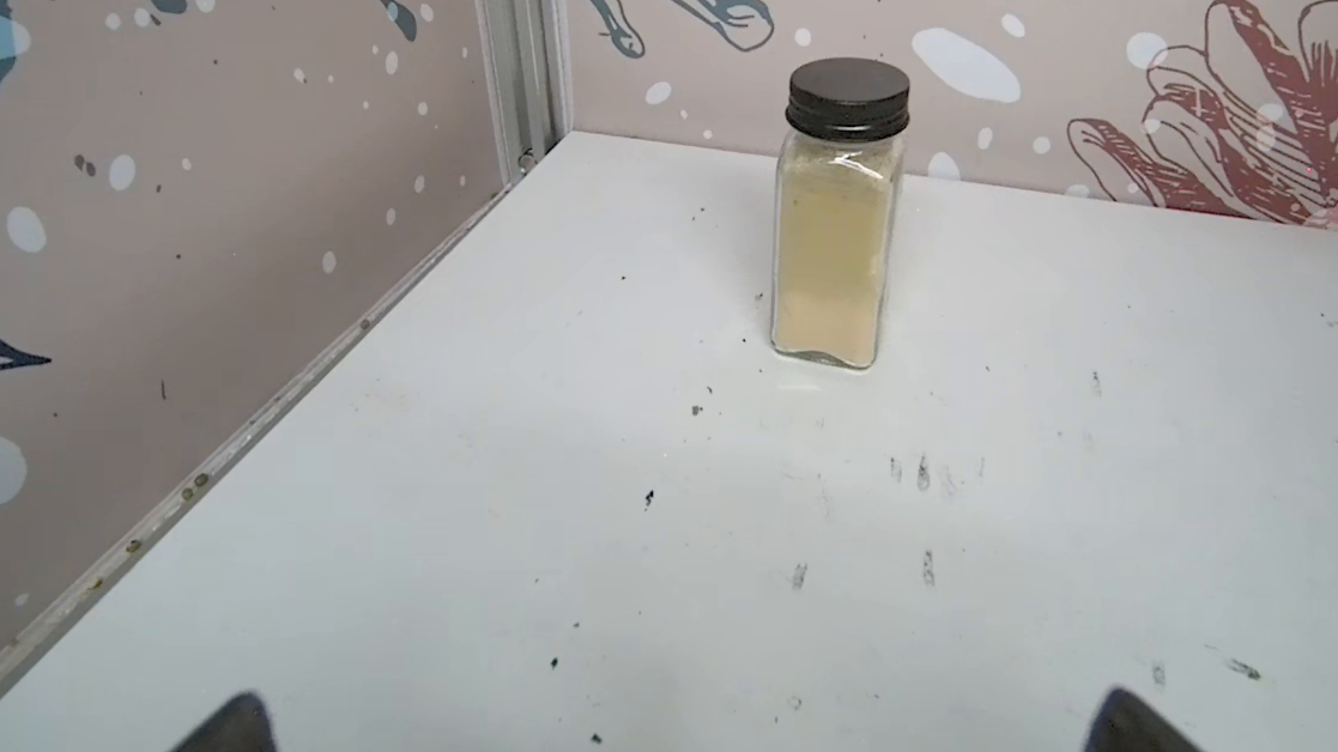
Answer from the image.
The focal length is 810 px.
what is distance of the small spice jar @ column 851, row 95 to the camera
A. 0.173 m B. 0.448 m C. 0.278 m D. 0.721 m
C
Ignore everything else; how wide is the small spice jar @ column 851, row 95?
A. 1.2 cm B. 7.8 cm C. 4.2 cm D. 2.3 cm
C
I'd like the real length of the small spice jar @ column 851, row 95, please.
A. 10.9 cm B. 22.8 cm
A
